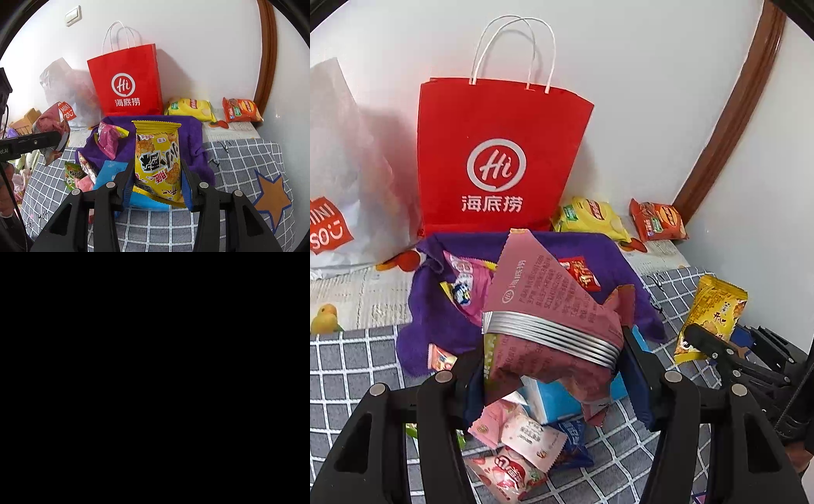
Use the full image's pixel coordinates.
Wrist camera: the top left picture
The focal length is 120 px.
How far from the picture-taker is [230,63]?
35.4cm

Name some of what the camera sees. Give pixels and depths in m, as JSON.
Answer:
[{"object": "pink packet", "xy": [108, 141], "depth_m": 0.319}, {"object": "yellow rice-cracker packet", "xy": [158, 158], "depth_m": 0.090}, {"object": "red paper bag", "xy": [126, 83], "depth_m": 0.350}, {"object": "purple cloth", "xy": [193, 135], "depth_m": 0.329}, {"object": "blue box", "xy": [110, 170], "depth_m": 0.226}, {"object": "grey checked cover", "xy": [241, 155], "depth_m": 0.278}]

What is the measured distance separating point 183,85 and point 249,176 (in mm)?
396

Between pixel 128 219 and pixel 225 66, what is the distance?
0.575 m

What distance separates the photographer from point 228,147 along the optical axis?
0.303 meters

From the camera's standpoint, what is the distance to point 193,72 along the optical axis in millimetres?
406

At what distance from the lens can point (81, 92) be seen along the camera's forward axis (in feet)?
1.220

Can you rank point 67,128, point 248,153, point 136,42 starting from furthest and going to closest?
point 136,42 > point 248,153 > point 67,128

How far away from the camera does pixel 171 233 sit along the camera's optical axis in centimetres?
16.7

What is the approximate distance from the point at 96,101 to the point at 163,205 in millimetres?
446

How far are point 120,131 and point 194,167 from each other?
0.768 ft

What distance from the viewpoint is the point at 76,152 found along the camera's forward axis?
30.6 centimetres

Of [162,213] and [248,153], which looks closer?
[162,213]

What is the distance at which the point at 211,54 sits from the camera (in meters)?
0.345

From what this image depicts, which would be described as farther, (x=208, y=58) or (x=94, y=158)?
(x=208, y=58)

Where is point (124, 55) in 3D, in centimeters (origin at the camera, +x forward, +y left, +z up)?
(28.6, 9.4, 22.1)

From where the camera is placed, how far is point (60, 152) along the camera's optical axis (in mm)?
120

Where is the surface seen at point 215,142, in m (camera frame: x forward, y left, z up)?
(0.323, -0.170, -0.030)
